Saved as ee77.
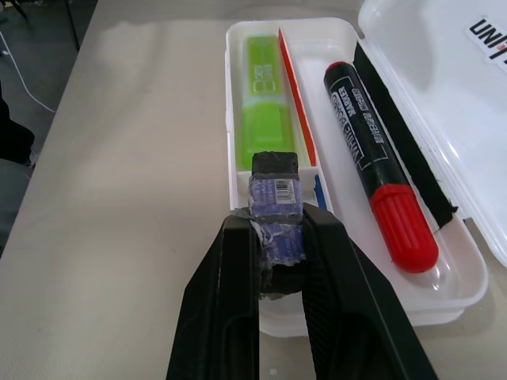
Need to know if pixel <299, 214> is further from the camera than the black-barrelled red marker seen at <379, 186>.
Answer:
No.
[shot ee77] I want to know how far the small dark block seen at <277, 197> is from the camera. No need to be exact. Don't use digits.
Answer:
Nine centimetres.
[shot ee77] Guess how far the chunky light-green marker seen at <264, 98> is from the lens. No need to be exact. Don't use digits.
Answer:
Eighteen centimetres.
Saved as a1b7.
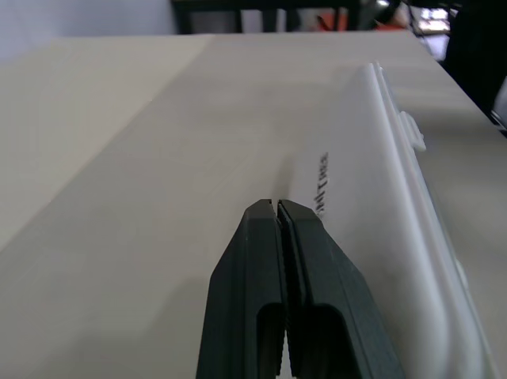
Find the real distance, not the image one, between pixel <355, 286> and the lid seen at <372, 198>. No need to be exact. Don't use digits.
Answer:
Five centimetres.
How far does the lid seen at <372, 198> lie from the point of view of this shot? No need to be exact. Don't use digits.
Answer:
Ten centimetres.
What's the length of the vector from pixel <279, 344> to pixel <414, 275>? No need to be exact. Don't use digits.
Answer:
Four centimetres.
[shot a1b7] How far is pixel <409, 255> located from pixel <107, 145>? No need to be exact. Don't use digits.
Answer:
Thirty-one centimetres.
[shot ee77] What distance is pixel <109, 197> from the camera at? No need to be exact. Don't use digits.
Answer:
Seventeen centimetres.
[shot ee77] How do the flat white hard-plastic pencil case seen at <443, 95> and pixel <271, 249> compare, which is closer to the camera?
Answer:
Pixel <271, 249>.
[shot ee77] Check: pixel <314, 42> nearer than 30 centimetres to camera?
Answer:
Yes.
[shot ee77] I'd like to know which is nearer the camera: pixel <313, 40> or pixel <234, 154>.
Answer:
Pixel <234, 154>.
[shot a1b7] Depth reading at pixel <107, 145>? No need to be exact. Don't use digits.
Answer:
Thirty-one centimetres.
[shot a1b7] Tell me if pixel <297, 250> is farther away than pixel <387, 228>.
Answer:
No.
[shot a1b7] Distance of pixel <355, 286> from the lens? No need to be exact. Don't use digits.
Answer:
Six centimetres.
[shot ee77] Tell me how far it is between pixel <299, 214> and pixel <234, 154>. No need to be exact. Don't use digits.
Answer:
Nine centimetres.
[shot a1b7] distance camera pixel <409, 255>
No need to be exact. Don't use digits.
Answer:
Eight centimetres.
